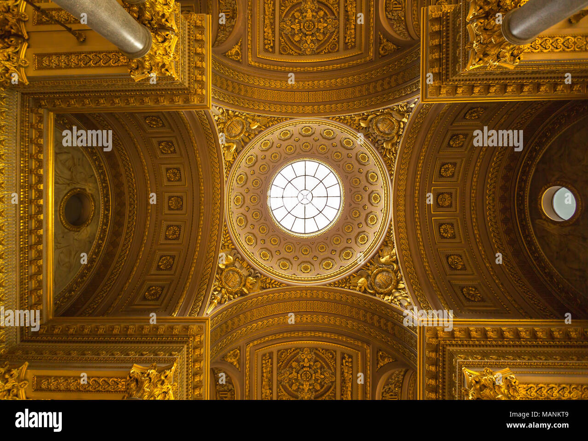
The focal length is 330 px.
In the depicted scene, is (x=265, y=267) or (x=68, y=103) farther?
(x=265, y=267)

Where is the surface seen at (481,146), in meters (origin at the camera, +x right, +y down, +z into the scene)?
(6.65, -2.64, 11.80)

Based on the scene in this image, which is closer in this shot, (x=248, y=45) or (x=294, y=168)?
(x=248, y=45)

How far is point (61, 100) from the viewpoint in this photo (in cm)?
898

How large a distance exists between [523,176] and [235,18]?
11363mm

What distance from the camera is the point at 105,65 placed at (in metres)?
8.07

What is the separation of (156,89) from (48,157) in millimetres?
3583

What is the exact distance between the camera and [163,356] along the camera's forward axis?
27.8ft

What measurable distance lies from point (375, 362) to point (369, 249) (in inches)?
170

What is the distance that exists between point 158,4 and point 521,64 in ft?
27.3

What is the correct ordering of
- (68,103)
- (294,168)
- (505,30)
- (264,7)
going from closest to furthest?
1. (505,30)
2. (68,103)
3. (264,7)
4. (294,168)

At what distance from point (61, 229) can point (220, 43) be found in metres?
8.48

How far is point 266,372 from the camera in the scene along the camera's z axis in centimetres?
1325

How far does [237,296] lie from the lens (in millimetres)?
12393

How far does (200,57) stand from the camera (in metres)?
9.12

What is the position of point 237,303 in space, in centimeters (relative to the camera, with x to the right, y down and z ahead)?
(-211, 310, 1233)

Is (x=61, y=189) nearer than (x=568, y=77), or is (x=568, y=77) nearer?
(x=568, y=77)

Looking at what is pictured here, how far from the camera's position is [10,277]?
27.6 feet

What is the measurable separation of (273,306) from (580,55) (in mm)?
11694

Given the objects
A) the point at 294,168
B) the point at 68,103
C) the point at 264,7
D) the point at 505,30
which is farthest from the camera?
the point at 294,168

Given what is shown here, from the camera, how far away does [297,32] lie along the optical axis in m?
11.9

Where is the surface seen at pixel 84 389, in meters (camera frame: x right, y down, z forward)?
(-4.96, 3.99, 7.82)

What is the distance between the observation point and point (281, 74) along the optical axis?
12.1 meters
